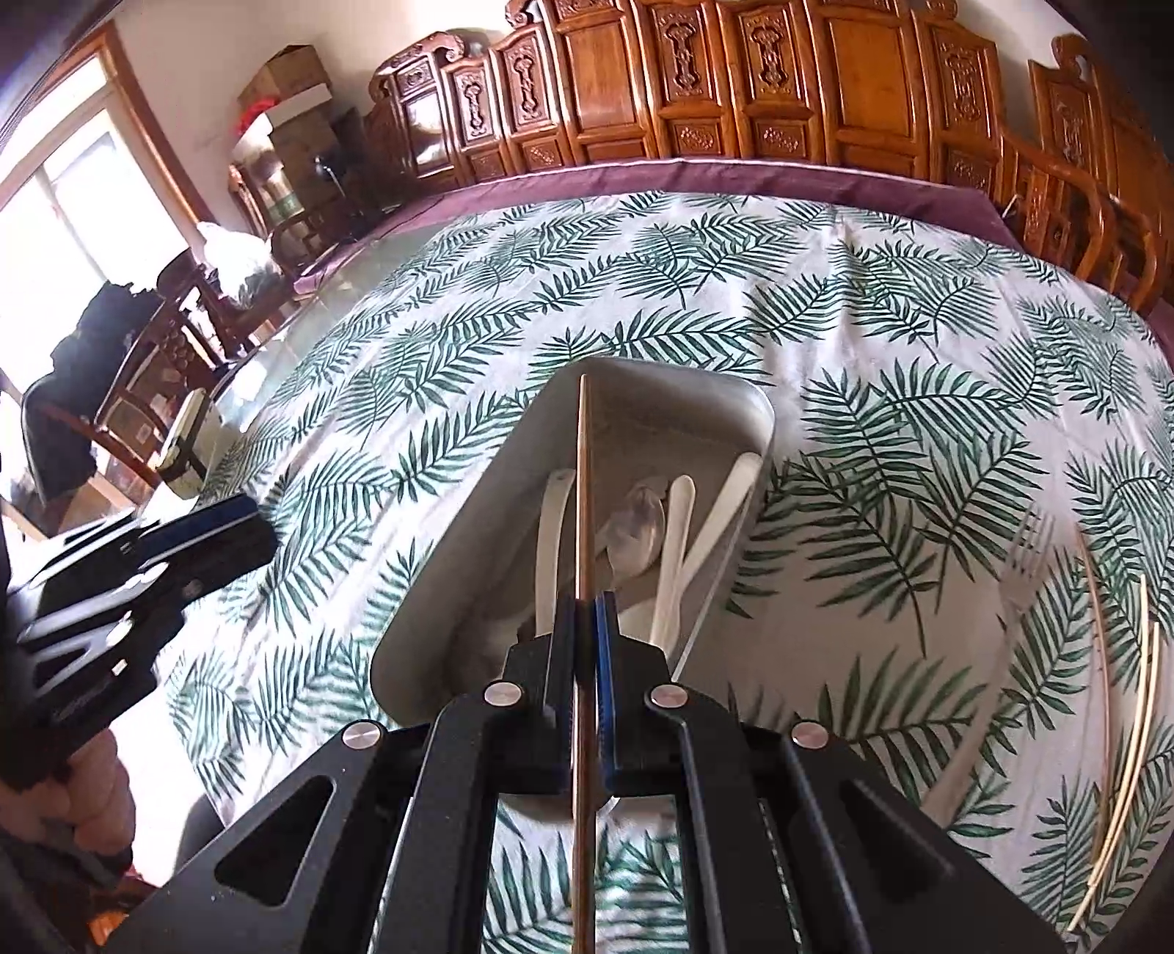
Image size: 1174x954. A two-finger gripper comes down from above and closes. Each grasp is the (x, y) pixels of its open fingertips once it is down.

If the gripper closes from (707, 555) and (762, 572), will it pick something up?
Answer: Yes

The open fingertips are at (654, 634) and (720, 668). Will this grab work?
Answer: No

